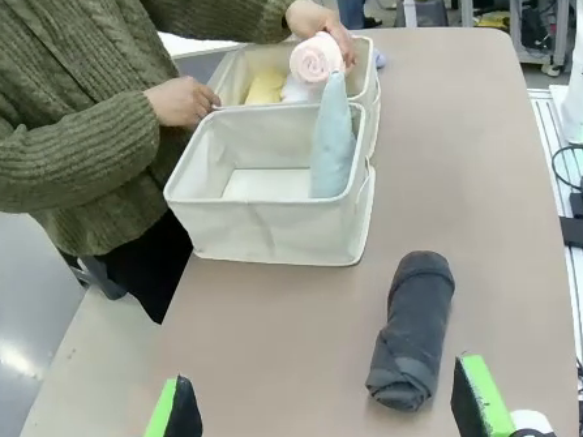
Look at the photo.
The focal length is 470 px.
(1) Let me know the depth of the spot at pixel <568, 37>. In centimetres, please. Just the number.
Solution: 238.2
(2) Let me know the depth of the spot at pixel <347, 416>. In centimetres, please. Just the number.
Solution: 54.7
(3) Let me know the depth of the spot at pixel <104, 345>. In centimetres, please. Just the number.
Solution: 177.0
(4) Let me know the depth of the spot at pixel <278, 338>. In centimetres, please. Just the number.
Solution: 64.1
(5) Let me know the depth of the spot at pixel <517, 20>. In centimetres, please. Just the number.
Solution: 235.1
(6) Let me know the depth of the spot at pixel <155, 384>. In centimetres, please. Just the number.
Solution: 62.6
